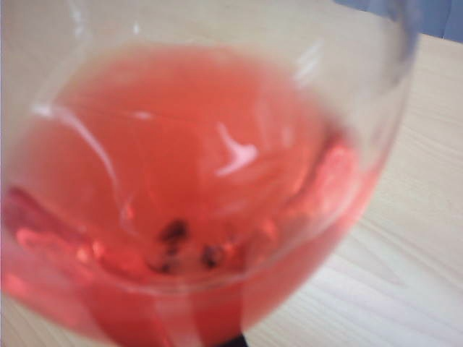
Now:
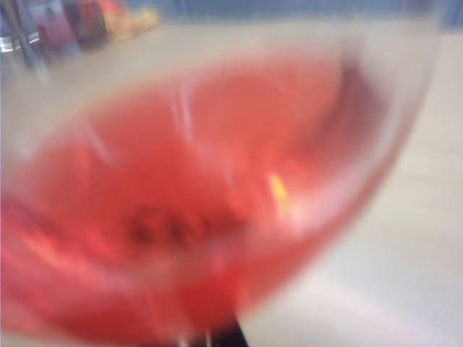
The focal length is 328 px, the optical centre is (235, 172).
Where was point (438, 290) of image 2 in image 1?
out of view
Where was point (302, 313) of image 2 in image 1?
out of view
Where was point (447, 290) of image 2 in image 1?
out of view
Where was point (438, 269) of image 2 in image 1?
out of view
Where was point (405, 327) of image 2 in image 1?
out of view
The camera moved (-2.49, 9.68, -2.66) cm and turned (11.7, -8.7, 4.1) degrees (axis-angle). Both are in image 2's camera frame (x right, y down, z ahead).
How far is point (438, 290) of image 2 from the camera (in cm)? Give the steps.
In image 1: out of view, so can't triangulate
Estimated depth ≈ 16.1 cm
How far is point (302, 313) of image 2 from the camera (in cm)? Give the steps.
In image 1: out of view, so can't triangulate
Estimated depth ≈ 16.4 cm
